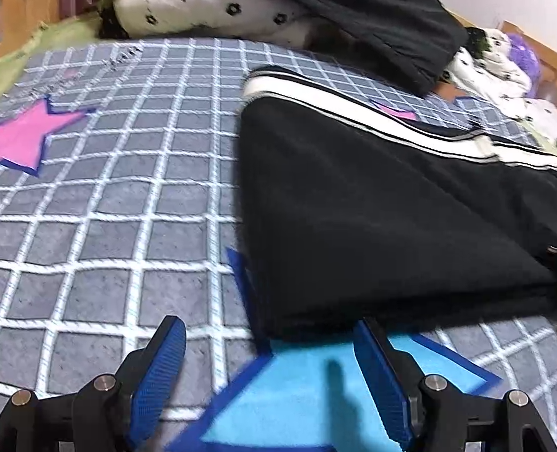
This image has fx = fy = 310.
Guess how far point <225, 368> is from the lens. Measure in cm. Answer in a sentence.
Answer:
It's roughly 12.2 cm from the lens.
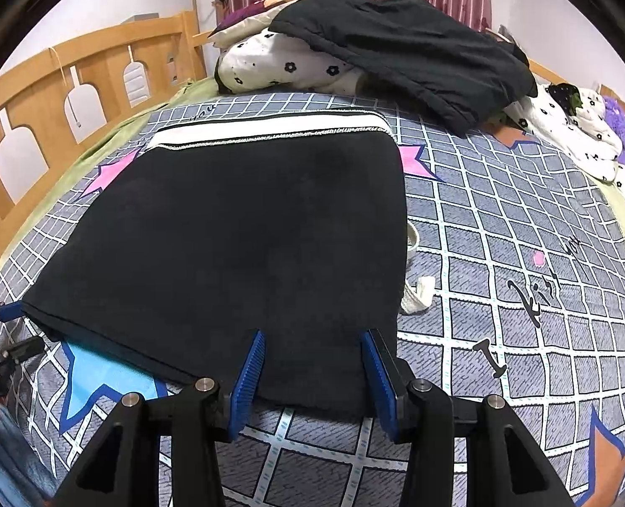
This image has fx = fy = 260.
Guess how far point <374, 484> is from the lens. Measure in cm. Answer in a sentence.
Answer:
It's roughly 8.5 cm from the lens.
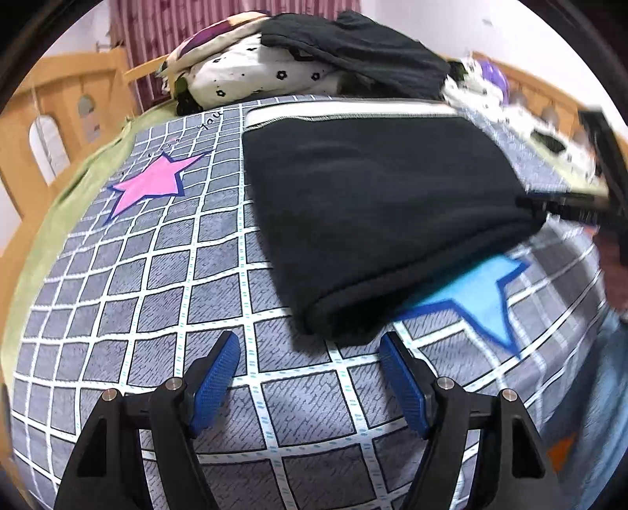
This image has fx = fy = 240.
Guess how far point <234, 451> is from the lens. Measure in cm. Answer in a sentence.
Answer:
It's roughly 8.6 cm from the lens.
